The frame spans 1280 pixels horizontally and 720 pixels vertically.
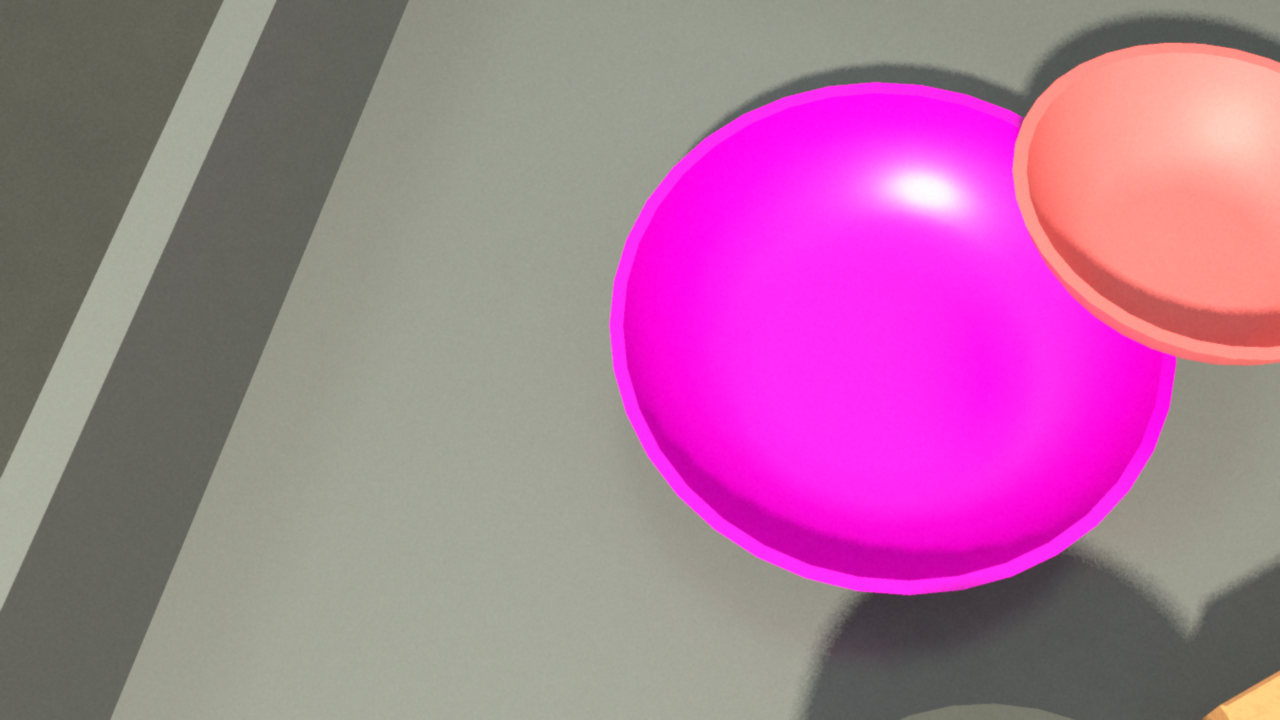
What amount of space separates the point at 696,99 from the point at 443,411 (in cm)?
10.5

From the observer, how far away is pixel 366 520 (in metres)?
0.394

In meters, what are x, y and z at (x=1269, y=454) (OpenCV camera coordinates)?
(0.145, 0.022, 0.396)

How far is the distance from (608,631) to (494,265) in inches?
3.78

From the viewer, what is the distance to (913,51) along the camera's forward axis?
1.452 ft

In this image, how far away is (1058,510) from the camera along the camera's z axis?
0.373 meters

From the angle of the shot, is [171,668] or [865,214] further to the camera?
[865,214]

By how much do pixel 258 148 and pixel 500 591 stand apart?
0.368 ft

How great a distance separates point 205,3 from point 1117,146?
23.9 cm

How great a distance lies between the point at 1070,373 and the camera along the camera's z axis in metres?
0.396

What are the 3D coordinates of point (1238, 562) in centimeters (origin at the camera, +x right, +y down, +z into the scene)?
(13.4, 4.5, 38.6)

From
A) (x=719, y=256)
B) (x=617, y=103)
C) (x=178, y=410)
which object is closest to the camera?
(x=178, y=410)

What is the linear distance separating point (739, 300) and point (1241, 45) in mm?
150

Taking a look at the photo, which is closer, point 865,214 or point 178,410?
point 178,410

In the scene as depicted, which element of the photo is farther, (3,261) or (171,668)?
(3,261)

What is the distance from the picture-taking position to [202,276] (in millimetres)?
365

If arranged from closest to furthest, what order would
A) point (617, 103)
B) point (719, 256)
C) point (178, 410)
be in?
point (178, 410), point (719, 256), point (617, 103)

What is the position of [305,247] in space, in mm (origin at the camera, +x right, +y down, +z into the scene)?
(-82, -28, 423)

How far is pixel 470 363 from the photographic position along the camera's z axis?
1.344 ft

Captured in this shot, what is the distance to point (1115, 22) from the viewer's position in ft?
1.460

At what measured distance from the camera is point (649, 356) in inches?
15.33

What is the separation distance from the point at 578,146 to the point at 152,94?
0.113m

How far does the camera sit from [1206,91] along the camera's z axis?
388mm
